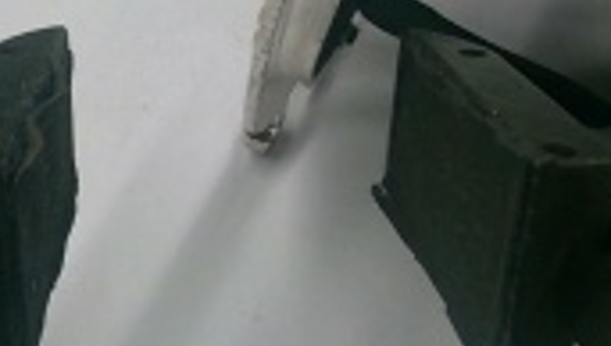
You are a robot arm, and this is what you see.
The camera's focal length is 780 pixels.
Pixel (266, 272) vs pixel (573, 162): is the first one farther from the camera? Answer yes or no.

Yes.

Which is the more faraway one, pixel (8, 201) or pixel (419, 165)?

Pixel (419, 165).

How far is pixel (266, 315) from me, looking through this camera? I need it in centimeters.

About 16.3 cm.

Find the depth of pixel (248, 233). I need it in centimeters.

About 17.5 cm.

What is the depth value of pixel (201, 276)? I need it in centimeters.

About 16.9 cm.

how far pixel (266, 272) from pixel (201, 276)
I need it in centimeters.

About 1.4 cm.

